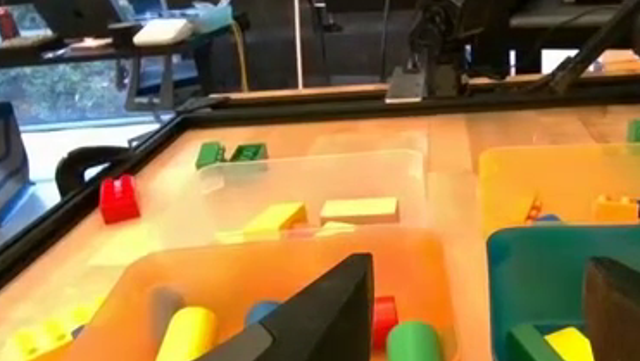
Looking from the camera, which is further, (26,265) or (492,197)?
(26,265)

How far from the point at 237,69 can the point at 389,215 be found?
228.8 cm

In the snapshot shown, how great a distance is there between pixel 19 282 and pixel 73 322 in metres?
0.137

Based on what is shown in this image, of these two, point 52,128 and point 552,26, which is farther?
point 52,128

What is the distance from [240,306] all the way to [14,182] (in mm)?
2950

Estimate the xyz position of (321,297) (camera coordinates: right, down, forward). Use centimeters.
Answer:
(0.1, 1.8, 8.6)

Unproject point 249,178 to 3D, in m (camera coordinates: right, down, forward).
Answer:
(-0.058, -0.001, 0.492)

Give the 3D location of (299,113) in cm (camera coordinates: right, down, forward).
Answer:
(-2.5, -9.3, 79.4)

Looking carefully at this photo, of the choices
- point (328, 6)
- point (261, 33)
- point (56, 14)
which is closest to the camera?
point (328, 6)

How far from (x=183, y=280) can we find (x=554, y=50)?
83.5cm

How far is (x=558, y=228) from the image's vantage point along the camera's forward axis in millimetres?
311

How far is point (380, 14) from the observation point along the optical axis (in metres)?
1.141

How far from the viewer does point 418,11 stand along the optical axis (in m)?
0.721

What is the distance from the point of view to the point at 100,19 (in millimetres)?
2314

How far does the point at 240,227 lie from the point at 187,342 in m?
0.180

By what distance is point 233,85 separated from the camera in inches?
104.17

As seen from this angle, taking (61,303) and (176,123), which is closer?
(61,303)

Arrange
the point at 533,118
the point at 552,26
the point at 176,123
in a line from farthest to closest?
the point at 552,26 > the point at 176,123 > the point at 533,118

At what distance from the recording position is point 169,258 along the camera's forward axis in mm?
367

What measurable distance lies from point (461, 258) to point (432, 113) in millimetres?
354

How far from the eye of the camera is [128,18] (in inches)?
92.51

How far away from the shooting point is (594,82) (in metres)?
0.723

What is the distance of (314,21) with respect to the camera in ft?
3.918
